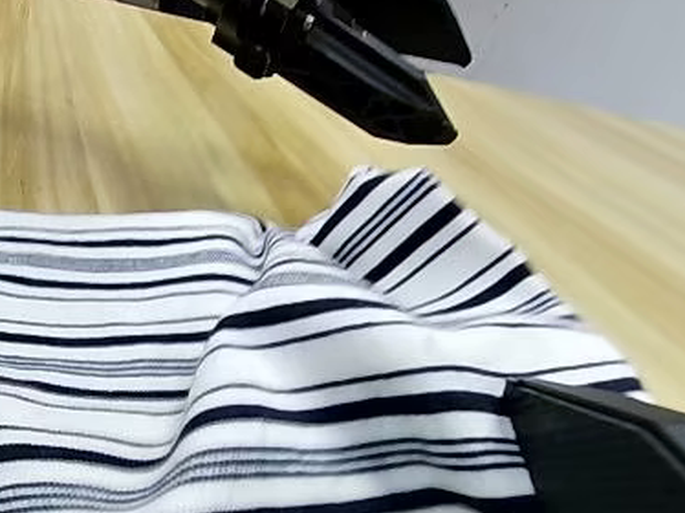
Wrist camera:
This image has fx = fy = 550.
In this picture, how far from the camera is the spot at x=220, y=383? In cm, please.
11.0 cm
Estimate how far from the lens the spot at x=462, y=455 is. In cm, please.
10.1 cm
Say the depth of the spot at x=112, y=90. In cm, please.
32.8 cm
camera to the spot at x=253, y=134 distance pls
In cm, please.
33.5 cm
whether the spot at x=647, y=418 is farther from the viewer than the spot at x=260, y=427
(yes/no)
No
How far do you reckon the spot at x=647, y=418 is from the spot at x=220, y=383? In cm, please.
7.2 cm
